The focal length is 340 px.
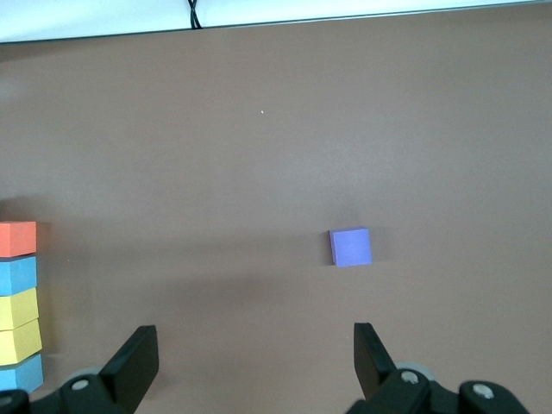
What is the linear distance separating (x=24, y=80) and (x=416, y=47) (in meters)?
0.741

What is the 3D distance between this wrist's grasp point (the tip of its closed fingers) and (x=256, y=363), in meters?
0.529

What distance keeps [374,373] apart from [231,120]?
1.857 ft

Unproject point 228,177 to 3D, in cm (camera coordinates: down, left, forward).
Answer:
(-5.8, 9.4, 62.6)

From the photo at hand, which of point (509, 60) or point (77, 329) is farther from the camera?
point (77, 329)

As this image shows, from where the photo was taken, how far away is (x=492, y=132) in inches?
23.66

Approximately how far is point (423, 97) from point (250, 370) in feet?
1.980

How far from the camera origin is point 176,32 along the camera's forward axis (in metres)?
0.620

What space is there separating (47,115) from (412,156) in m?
0.698

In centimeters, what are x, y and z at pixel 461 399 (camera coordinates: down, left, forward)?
(5.6, -5.3, 9.6)

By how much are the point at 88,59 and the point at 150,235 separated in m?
0.354

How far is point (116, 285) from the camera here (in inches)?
25.32

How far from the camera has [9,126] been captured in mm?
641

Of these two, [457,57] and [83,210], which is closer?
[457,57]

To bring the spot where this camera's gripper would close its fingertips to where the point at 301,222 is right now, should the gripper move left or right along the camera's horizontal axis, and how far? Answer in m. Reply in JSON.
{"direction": "right", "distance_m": 0.054}

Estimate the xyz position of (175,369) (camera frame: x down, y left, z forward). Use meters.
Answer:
(0.313, 0.199, 0.644)

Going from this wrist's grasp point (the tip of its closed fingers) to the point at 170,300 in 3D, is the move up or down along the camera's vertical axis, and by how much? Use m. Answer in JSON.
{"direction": "down", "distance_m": 0.118}

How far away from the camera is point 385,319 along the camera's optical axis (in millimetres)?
623

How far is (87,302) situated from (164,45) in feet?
1.691

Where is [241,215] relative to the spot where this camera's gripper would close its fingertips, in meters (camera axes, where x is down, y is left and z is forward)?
(-0.047, 0.059, 0.464)

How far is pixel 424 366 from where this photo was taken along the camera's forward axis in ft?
2.041

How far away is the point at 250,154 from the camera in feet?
2.044

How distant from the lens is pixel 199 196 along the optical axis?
0.630 meters

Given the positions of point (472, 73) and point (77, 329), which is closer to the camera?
point (472, 73)

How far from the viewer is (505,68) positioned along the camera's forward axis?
23.44 inches
